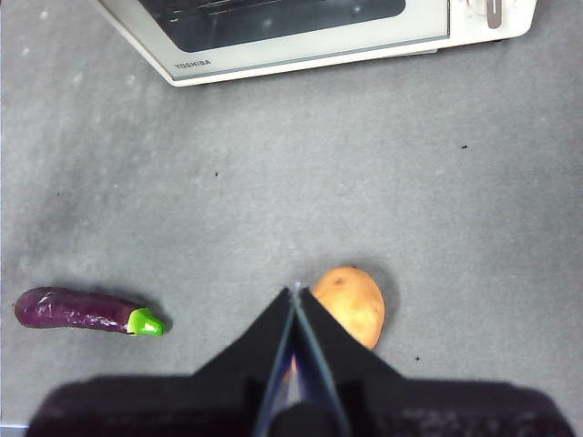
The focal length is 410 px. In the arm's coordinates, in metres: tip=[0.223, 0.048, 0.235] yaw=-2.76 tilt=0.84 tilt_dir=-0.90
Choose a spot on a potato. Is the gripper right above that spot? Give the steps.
Potato: at (350, 304)
Going straight down, the gripper lands at: (379, 361)
Gap right in the picture ≈ -0.012 m
Gap up in the picture ≈ 0.034 m
Picture right, in the arm's axes = (cos(yaw), sin(yaw)) = (cos(-2.76), sin(-2.76)) = (-0.928, -0.372)
Picture up, in the arm's axes = (-sin(yaw), cos(yaw)) = (0.372, -0.928)
Move = gap right × picture right + gap up × picture up = -0.012 × (-0.928, -0.372) + 0.034 × (0.372, -0.928) = (0.024, -0.027) m
Goal = tip + move = (0.223, 0.048) + (0.024, -0.027) = (0.247, 0.021) m
Length of the move = √(0.024² + (-0.027)²) = 0.036 m
Lined up (within 0.02 m)? 0.036 ≥ 0.02, so no
